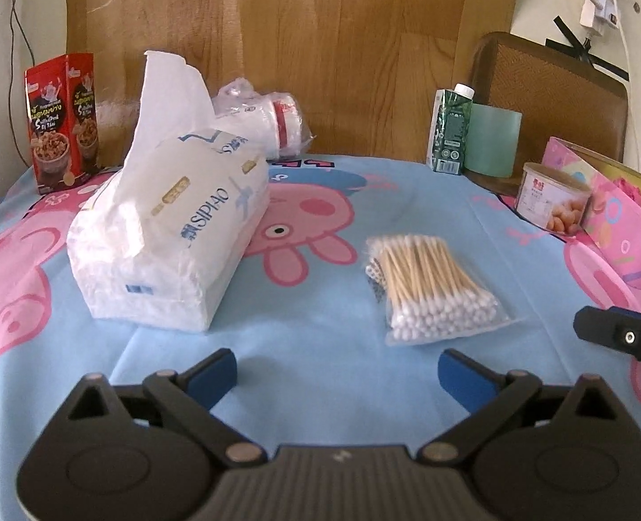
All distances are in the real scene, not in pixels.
The distance of the point at (447, 179) from the point at (457, 119) is about 9.6 centimetres.
Measured point to point, the point at (346, 111) and the point at (186, 326) are 41.5 centimetres apart.
Of the point at (457, 119) and the point at (346, 111), the more distant from the viewpoint is the point at (346, 111).
The image puts the point at (276, 33) at a depth of 40.1 centimetres.
In this image, the depth of the point at (447, 179) is roughly 38.4 centimetres.
Seen from the camera, the point at (432, 126) lies at a depth of 43.0 centimetres.
The point at (234, 5) lies at roughly 37.2 centimetres from the camera.
The distance from the camera to the point at (186, 326) comes out to 15.8 centimetres.
